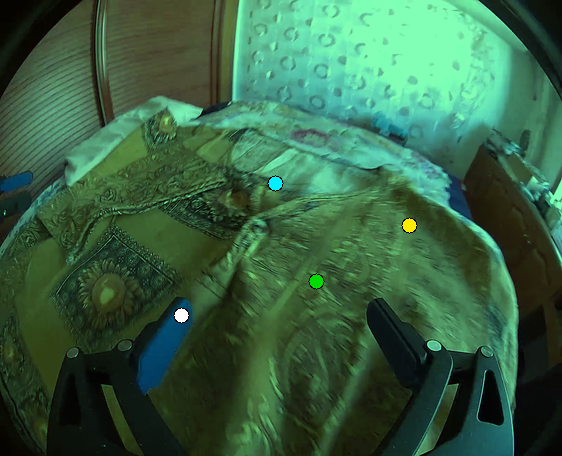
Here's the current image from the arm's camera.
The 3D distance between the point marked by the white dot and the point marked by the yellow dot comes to 6.8 inches.
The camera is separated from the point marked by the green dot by 4.5 inches.
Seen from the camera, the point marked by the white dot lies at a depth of 3.3 inches.
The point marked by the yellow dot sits 6.2 inches from the camera.
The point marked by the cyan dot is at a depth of 6.5 inches.
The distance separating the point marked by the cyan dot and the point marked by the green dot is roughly 3.4 inches.
